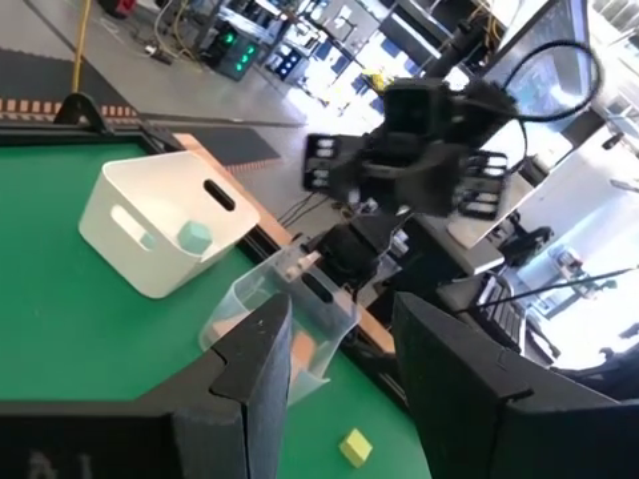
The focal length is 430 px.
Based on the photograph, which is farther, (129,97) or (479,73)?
(129,97)

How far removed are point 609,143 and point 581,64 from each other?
4065 millimetres

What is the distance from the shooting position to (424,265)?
1035 mm

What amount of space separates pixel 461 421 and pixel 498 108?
40.5 cm

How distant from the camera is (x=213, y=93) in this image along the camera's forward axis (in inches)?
156.02

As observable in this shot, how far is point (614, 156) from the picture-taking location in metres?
4.43

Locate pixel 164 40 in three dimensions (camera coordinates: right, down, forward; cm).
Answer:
(-147.7, -189.0, 402.9)

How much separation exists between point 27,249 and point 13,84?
2.19 m

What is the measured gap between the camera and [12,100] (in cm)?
194.7

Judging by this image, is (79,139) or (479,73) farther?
(479,73)

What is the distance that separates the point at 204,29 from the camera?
4294 mm

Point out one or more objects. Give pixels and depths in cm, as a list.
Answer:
- mint-green block [192, 238]: 53.4 cm

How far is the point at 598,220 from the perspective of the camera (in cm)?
456.1

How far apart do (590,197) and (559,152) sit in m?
0.57

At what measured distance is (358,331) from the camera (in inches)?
27.19

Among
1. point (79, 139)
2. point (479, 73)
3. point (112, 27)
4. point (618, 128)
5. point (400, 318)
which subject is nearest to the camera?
point (400, 318)

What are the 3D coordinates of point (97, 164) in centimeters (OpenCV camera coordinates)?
(-29.6, -10.0, 56.1)

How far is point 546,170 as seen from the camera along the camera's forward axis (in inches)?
39.94
